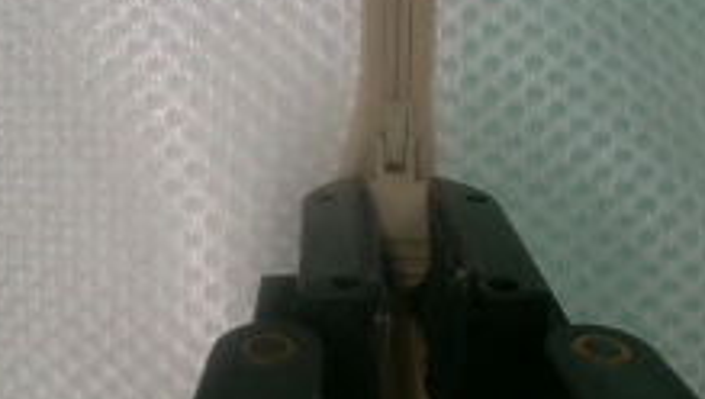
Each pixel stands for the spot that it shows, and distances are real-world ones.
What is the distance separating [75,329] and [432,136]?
0.074 meters

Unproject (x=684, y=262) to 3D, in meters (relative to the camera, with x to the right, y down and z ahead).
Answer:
(0.058, 0.011, 0.125)

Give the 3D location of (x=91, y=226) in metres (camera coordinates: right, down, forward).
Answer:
(-0.047, 0.005, 0.125)

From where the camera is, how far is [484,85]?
11.3cm

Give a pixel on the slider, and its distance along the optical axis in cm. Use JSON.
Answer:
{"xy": [394, 139], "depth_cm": 10.3}

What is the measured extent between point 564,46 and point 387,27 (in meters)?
0.037

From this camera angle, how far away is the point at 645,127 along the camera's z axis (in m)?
0.124

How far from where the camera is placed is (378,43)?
0.105 metres

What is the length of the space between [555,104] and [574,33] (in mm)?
13

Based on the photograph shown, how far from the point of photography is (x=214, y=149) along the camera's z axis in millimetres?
123

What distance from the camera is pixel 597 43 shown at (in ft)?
0.407

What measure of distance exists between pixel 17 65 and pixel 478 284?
9.5cm

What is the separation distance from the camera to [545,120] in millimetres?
124

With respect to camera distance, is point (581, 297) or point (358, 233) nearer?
point (358, 233)

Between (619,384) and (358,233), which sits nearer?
(619,384)

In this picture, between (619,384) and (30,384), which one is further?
(30,384)

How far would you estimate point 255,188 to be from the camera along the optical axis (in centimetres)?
12.3

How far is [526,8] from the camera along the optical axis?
0.123 metres
